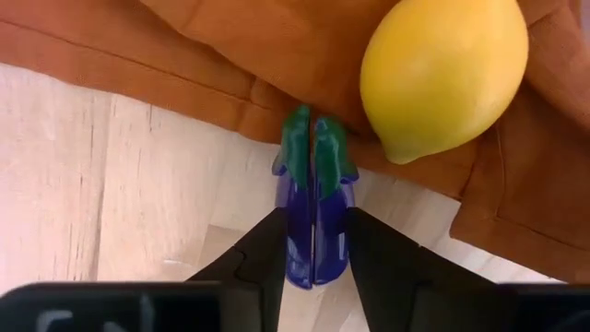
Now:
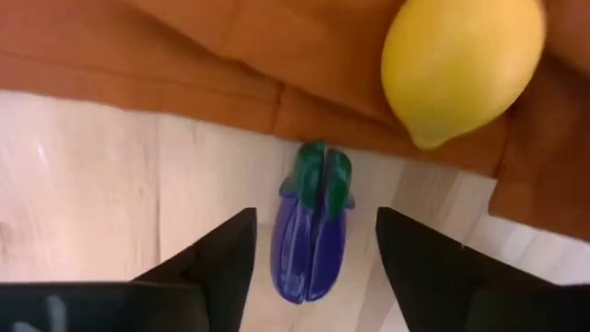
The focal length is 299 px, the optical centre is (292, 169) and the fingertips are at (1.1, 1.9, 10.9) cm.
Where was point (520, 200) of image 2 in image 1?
[480, 224]
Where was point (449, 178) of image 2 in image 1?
[415, 196]
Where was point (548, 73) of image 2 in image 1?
[524, 100]
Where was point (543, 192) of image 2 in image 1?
[503, 218]
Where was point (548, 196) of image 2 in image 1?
[506, 224]
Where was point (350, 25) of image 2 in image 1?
[334, 23]
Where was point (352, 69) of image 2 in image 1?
[330, 71]
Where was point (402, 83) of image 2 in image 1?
[383, 86]
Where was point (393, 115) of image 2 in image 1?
[368, 124]
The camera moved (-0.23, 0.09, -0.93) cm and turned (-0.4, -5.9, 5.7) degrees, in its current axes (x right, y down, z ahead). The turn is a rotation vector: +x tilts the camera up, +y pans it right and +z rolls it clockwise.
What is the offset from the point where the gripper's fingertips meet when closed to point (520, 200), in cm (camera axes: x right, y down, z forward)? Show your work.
Same point in image 1: (480, 224)
Lens distortion: small, but the parallax is too slight for a reliable depth
Depth ≈ 13.1 cm
Right of the camera = (x - centre x) × depth / focal length = (520 - 292) × 13.1 / 299 = 10.0 cm
Down from the camera = (y - centre y) × depth / focal length = (200 - 169) × 13.1 / 299 = 1.4 cm
Offset = (right, down, depth) - fingertips = (10.0, 1.4, 13.1) - (1.1, 1.9, 10.9) = (8.9, -0.5, 2.2) cm
If I closed now, would that point be between the fingertips? no
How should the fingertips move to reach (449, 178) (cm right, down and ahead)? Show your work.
Same point in image 1: (415, 196)
Lens distortion: small
With the camera's turn undone = (415, 196) rotated by (0.4, 5.9, -5.7) degrees = (455, 181)
Disparity in x = 455 - 449 = 6 px, too small to triangulate
Depth ≈ 14.8 cm
Right of the camera = (x - centre x) × depth / focal length = (449 - 292) × 14.8 / 299 = 7.8 cm
Down from the camera = (y - centre y) × depth / focal length = (178 - 169) × 14.8 / 299 = 0.4 cm
Offset = (right, down, depth) - fingertips = (7.8, 0.4, 14.8) - (1.1, 1.9, 10.9) = (6.7, -1.5, 3.9) cm
If I closed now, would that point be between the fingertips? no
